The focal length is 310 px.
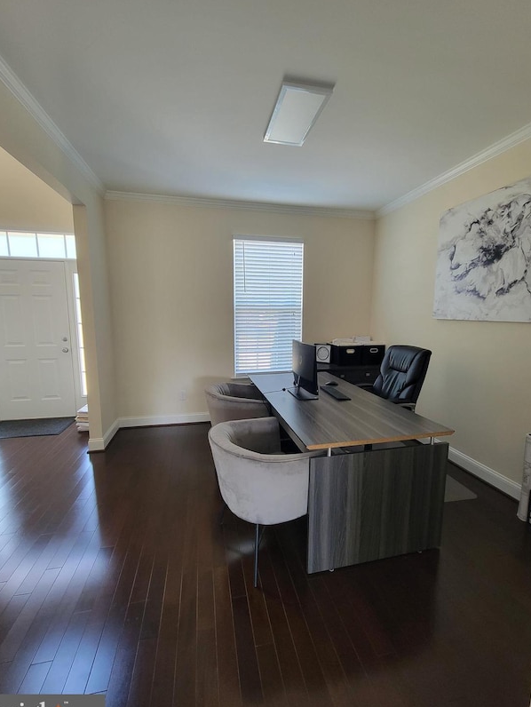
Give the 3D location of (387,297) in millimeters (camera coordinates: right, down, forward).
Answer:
(1597, -723, 4032)

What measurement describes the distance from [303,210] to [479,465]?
347 cm

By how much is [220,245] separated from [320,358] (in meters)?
1.90

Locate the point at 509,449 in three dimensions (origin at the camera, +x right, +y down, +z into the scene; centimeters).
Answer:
(194, 77, 245)

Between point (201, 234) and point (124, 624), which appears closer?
point (124, 624)

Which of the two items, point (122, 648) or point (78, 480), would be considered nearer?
point (122, 648)

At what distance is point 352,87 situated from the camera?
1.87 meters

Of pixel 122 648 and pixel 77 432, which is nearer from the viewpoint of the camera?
pixel 122 648

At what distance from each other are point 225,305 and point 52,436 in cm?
255

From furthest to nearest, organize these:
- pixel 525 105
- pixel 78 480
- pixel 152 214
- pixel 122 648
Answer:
pixel 152 214, pixel 78 480, pixel 525 105, pixel 122 648

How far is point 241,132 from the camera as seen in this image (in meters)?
2.35

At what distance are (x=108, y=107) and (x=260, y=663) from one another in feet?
10.5

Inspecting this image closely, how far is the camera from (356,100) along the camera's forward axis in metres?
1.99

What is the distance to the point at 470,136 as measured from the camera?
7.73 feet

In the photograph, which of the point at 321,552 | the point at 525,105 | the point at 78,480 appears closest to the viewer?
the point at 321,552

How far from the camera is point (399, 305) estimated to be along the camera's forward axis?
12.4ft

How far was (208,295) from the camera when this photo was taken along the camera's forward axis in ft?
12.9

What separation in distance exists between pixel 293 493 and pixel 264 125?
2467mm

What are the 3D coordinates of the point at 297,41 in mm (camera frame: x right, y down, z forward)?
(163, -1559, 1554)

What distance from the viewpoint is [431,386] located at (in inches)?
130

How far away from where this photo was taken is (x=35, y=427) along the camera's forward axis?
12.6ft

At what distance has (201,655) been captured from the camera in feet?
4.23

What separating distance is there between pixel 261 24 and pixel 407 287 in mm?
2856
